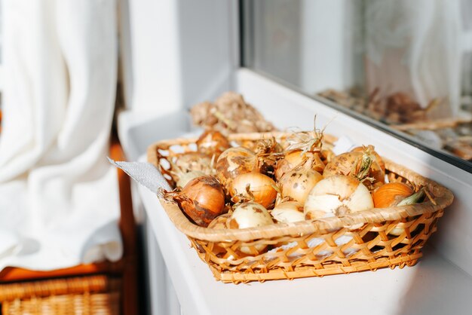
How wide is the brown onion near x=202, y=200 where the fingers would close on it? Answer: roughly 5.4 centimeters
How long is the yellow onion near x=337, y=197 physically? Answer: roughly 7.0 centimeters
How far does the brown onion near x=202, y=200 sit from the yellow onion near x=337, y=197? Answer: roughly 15.3 centimeters
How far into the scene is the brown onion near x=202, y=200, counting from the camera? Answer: roughly 92.4 centimeters
